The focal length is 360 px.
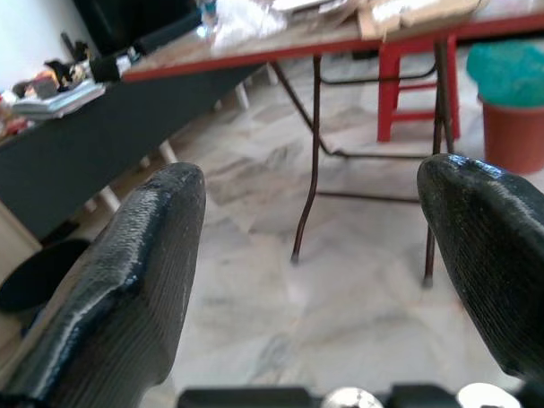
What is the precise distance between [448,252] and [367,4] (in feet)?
2.103

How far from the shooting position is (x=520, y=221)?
6.1 cm

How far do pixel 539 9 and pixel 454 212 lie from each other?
483mm

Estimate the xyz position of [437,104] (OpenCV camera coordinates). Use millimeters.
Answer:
(423, -254, 921)

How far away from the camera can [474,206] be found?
7.2 centimetres

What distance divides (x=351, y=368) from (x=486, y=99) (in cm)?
92.4

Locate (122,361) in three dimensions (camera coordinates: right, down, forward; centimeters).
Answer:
(-2.5, 2.7, 6.3)

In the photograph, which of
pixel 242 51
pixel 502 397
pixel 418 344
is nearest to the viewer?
pixel 502 397

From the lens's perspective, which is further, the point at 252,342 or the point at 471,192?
the point at 252,342

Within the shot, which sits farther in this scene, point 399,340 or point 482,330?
point 399,340

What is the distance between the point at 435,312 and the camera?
930mm

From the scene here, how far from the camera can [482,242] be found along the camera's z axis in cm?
7.0

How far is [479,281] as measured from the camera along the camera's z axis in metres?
0.073

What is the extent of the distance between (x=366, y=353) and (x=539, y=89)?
2.948ft

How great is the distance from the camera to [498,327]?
6.9cm

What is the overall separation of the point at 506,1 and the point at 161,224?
1.871 ft

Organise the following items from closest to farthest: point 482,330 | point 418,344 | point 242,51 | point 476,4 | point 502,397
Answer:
1. point 502,397
2. point 482,330
3. point 476,4
4. point 242,51
5. point 418,344

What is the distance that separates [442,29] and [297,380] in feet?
2.606

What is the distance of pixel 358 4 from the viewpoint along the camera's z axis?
1.964ft

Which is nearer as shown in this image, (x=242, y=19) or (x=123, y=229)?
(x=123, y=229)

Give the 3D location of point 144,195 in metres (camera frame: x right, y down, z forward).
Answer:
(-0.025, -0.002, 0.072)

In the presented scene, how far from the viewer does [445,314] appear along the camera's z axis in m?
0.919

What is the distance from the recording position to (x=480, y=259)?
0.071 metres
